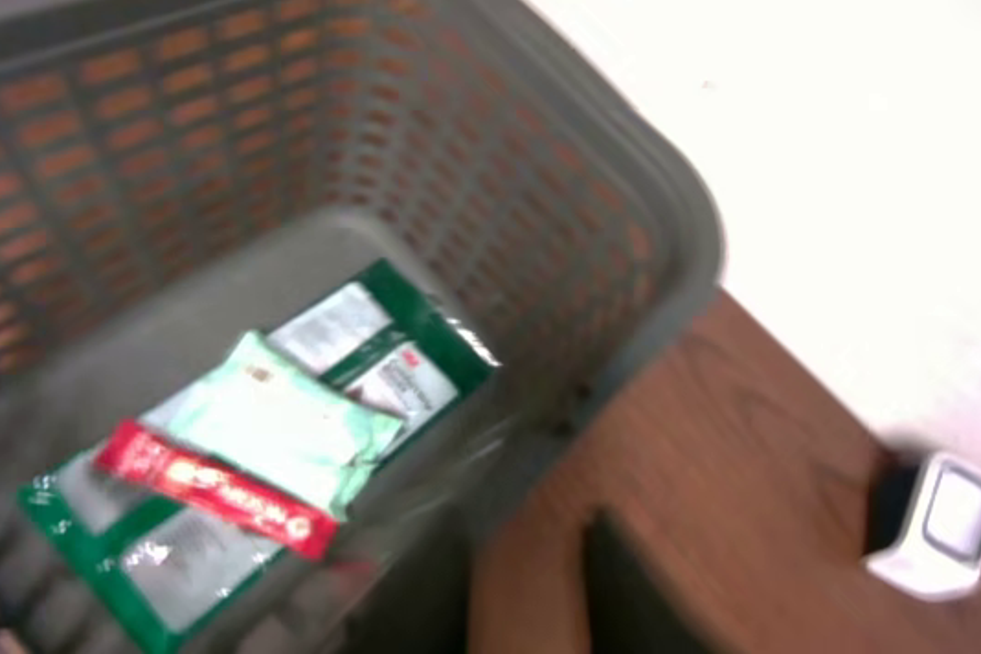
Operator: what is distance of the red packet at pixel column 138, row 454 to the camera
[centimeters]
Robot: 39.1cm
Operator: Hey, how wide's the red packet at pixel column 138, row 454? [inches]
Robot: 1.2in
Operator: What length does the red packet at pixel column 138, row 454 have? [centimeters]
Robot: 15.9cm
